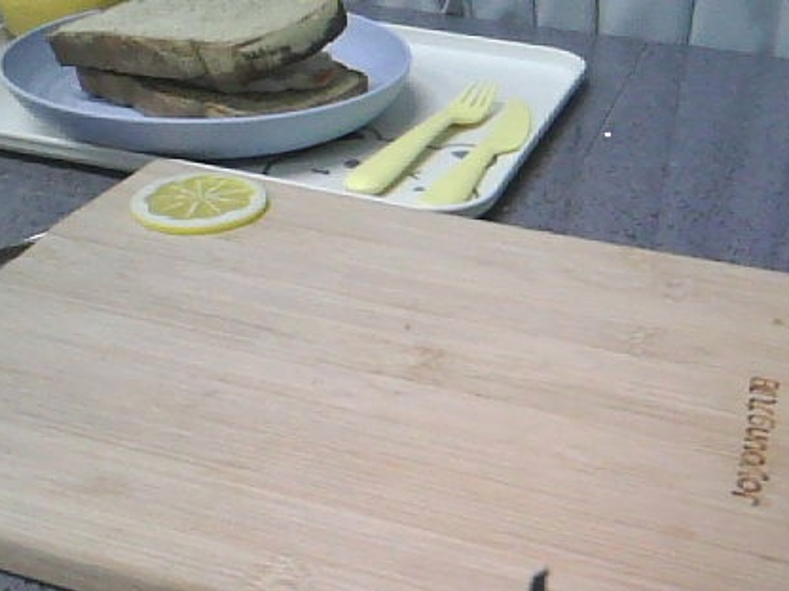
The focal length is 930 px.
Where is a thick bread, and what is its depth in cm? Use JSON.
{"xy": [219, 42], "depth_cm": 46.8}
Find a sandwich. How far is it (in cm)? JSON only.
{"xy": [164, 57], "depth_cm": 48.1}
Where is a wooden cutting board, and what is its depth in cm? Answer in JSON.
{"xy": [311, 430], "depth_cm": 30.7}
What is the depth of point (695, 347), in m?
0.357
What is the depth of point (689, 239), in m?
0.465
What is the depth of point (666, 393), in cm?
33.3
